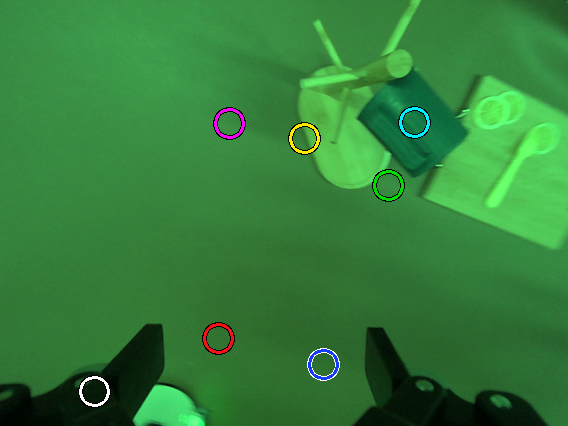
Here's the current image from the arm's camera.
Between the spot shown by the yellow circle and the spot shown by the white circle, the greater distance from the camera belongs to the spot shown by the yellow circle.
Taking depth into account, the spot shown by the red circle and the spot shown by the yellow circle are 43.2cm apart.
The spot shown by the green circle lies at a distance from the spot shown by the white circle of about 61.3cm.
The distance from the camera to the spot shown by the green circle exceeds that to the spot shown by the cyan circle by 30.8cm.
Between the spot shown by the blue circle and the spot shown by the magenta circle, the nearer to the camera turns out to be the spot shown by the magenta circle.
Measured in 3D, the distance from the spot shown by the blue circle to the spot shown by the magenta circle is 53.6cm.
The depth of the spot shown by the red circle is 70.1cm.
